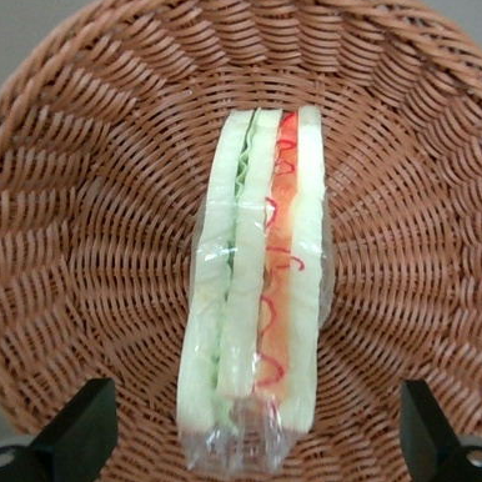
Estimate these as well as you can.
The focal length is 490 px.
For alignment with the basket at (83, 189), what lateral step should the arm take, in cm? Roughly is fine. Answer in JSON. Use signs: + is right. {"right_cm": -11}
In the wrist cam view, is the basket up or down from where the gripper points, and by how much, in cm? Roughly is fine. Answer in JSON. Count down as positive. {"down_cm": -6}
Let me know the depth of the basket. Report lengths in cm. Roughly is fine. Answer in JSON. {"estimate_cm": 26}
